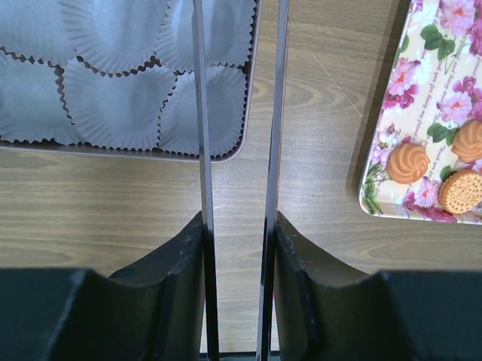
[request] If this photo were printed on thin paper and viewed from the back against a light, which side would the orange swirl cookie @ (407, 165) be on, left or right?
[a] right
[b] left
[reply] b
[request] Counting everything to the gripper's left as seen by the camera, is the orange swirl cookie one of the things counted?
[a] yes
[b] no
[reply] b
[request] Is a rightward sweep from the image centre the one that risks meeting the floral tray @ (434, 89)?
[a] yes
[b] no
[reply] a
